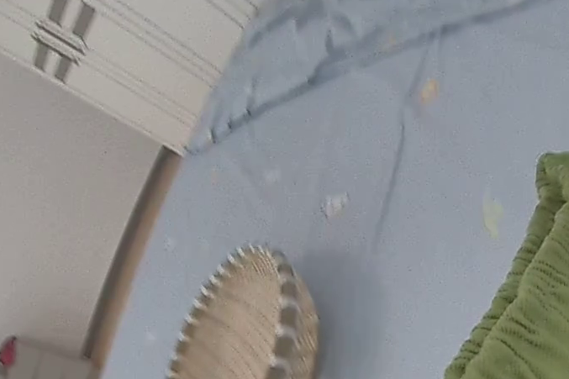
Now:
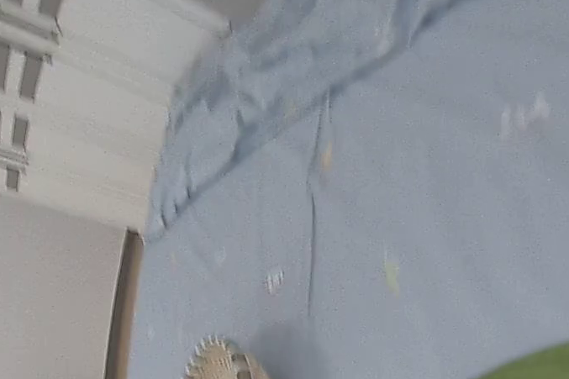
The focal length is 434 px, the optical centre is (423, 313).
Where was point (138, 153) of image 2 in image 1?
[198, 69]
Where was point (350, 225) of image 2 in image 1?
[443, 160]
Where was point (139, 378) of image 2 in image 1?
[147, 288]
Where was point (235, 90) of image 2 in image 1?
[331, 14]
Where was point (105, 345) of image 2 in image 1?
[111, 259]
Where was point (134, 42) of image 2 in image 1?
out of view
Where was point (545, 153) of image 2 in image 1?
out of view
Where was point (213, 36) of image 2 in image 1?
out of view
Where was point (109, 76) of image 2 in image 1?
out of view
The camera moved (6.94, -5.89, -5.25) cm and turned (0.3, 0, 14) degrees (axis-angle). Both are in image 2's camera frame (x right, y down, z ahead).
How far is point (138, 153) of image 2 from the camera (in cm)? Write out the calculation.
Match in image 1: (198, 69)
Lens distortion: too large to triangulate
Depth: about 151.5 cm
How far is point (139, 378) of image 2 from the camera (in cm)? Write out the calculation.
Match in image 1: (147, 288)
Lens distortion: too large to triangulate
Depth: about 98.2 cm
